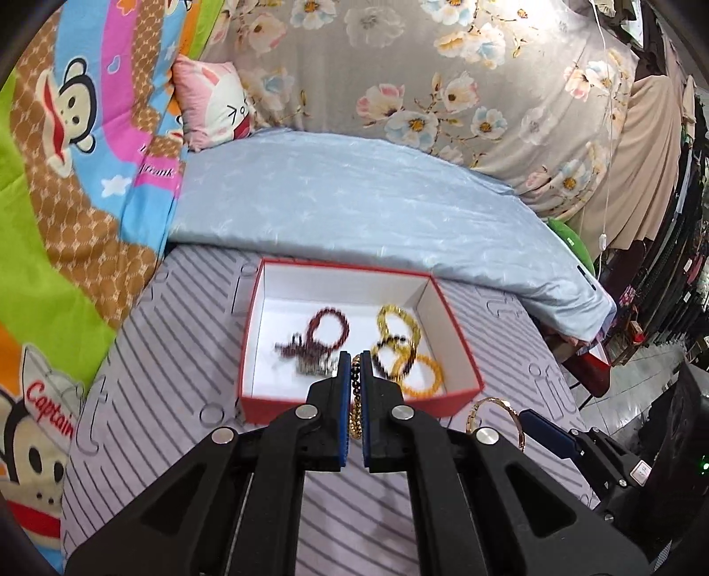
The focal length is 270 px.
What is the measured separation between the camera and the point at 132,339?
0.795 feet

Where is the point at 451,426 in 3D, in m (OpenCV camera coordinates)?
(0.108, 0.154, 0.263)

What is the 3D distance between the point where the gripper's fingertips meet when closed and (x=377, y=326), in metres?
0.230

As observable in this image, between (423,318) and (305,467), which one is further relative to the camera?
(423,318)

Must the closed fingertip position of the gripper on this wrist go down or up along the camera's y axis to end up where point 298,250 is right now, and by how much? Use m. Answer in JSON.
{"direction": "up", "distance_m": 0.093}

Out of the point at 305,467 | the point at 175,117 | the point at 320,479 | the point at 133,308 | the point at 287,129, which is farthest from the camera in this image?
the point at 287,129

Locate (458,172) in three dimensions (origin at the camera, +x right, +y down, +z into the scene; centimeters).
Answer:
(43.2, -48.1, 100.9)

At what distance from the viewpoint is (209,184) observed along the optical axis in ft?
1.645

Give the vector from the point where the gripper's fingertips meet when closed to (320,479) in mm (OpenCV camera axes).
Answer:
(-30, 137, 69)

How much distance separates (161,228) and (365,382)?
434 millimetres

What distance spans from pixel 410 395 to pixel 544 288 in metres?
0.444

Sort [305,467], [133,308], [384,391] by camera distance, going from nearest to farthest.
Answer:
[305,467] → [384,391] → [133,308]

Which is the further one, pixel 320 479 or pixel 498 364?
pixel 498 364

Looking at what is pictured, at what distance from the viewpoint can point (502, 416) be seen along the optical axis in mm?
280

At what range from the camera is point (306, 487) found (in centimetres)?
19.0

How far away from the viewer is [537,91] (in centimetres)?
73.2

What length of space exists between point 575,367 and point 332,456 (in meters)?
1.144

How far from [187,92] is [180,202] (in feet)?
1.589

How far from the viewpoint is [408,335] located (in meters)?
0.355

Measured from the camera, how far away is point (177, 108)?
1.849ft

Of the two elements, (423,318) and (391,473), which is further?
(423,318)

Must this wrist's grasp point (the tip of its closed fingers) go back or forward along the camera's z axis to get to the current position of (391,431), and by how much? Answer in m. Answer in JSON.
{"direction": "back", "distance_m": 0.059}

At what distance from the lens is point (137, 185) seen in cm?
36.6

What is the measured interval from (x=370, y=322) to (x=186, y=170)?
1.920 ft

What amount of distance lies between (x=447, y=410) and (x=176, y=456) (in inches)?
10.71

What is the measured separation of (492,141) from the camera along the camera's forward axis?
3.190 ft

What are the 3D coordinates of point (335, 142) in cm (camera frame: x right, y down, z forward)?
(-7.5, -55.3, 93.6)
